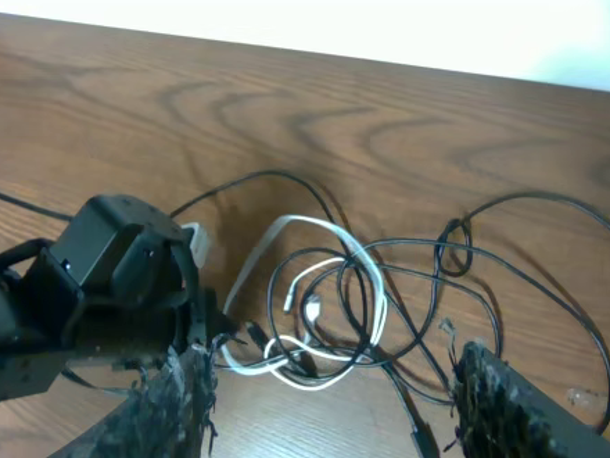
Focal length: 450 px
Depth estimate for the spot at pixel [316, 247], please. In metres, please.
0.487 m
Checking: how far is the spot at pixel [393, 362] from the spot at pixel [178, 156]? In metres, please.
0.364 m
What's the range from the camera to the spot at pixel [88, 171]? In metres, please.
0.615 m
